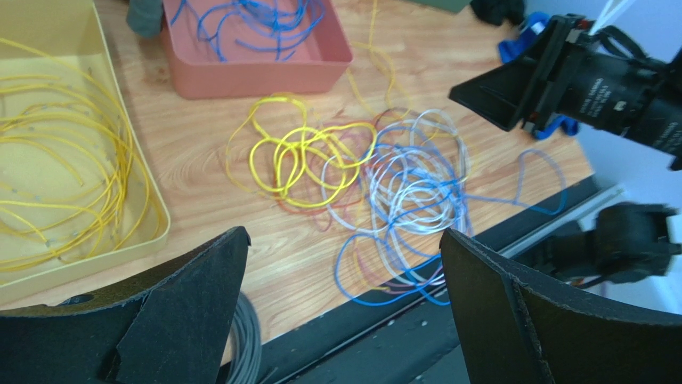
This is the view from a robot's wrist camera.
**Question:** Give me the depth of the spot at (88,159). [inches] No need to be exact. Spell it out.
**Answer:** Eleven inches

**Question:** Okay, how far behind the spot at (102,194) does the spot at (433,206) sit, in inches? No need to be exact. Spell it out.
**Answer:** Six inches

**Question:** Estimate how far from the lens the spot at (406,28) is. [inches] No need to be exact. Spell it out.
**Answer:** Twenty-one inches

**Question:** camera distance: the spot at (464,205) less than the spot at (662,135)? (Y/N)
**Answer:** N

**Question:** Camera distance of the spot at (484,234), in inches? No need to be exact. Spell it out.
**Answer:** Nineteen inches

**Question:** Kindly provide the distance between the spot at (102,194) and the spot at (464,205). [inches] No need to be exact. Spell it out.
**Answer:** Sixteen inches

